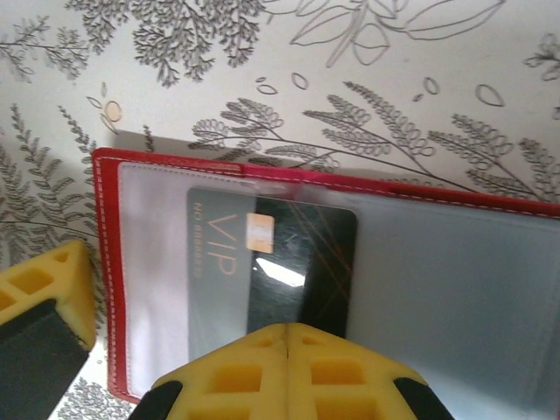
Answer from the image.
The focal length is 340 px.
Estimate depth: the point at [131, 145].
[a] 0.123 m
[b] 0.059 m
[a] 0.123 m
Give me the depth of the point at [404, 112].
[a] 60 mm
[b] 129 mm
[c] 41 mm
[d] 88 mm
[d] 88 mm
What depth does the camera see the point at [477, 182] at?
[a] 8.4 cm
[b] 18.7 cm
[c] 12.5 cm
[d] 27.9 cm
[a] 8.4 cm
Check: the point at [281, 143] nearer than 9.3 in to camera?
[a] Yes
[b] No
[a] Yes
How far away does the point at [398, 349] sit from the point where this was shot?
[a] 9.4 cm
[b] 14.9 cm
[a] 9.4 cm
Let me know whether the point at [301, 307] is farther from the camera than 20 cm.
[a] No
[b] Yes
[a] No
